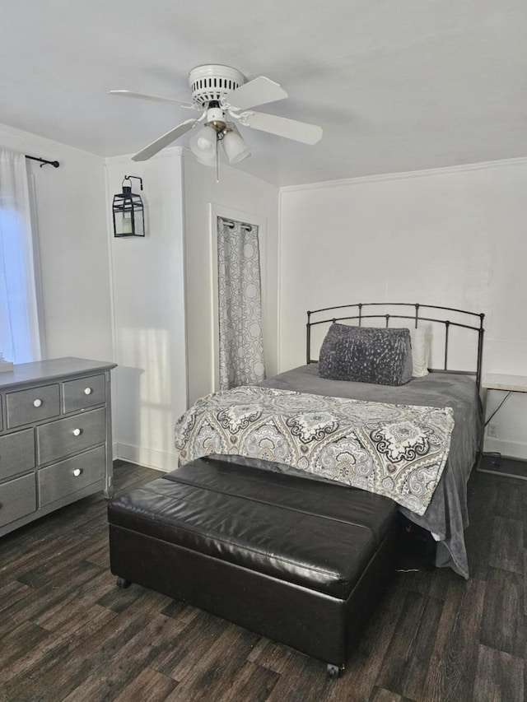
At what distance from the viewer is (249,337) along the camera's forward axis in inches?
168

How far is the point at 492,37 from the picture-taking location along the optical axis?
1.83 m

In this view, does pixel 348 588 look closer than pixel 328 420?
Yes

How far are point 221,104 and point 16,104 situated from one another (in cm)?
130

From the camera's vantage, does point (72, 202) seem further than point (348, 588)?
Yes

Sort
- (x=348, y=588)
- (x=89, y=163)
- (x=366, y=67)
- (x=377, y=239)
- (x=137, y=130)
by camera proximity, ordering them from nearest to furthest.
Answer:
(x=348, y=588) < (x=366, y=67) < (x=137, y=130) < (x=89, y=163) < (x=377, y=239)

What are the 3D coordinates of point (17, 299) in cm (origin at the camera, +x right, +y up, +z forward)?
(-164, 34, 304)

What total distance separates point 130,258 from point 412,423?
2499 mm

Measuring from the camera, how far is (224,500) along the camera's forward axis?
6.94ft

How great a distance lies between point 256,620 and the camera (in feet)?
5.94

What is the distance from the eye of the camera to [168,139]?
2229 millimetres

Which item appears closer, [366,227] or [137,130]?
[137,130]

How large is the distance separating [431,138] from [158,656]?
331cm

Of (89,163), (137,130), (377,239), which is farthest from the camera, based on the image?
(377,239)

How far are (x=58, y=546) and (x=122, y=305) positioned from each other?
6.13 feet

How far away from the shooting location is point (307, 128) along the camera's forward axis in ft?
6.77

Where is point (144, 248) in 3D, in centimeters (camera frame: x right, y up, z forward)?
(-92, 80, 354)

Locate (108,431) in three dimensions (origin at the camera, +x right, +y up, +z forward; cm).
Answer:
(-107, -56, 314)

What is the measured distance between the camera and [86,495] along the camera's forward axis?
303cm

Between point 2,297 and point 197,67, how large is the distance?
1898 millimetres

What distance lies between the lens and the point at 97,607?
2068 mm

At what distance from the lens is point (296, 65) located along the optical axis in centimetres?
203

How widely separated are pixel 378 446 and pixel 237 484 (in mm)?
721
